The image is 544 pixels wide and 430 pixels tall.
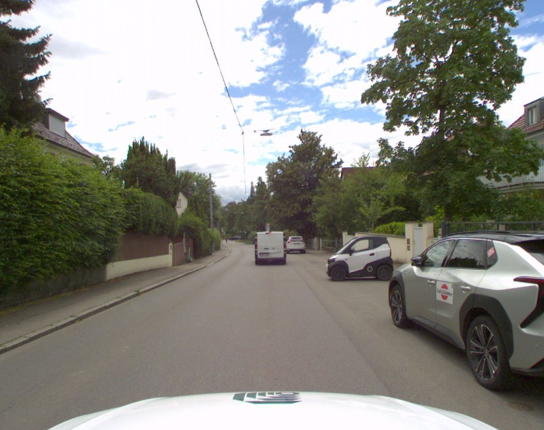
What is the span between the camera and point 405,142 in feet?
62.8

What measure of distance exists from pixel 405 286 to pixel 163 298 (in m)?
6.89

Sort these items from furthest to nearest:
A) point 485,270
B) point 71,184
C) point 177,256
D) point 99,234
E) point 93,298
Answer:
point 177,256 → point 99,234 → point 93,298 → point 71,184 → point 485,270

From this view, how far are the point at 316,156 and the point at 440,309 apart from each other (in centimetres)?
4725

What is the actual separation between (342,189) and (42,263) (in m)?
30.5

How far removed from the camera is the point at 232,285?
43.8ft

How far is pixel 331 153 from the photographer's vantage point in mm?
50453

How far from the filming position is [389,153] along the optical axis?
19231 mm

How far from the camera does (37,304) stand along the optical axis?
368 inches

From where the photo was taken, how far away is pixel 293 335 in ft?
21.0

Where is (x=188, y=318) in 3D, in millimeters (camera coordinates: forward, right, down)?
(8020, -1683, 2047)

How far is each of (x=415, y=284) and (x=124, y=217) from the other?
11219 millimetres

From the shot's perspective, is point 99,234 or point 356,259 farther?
point 356,259

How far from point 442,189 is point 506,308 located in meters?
14.3

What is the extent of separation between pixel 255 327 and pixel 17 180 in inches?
219

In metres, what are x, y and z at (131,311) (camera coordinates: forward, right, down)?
(9.17, -3.24, 2.21)

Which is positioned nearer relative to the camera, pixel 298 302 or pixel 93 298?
pixel 298 302

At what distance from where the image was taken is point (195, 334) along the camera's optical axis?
6671 mm

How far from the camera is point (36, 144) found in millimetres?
8876

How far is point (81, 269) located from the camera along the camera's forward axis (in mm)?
11335

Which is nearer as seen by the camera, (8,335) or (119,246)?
(8,335)

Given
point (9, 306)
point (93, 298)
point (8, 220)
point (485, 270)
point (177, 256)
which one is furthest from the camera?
point (177, 256)

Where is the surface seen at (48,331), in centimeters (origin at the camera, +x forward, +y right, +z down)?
(699, -398, 204)
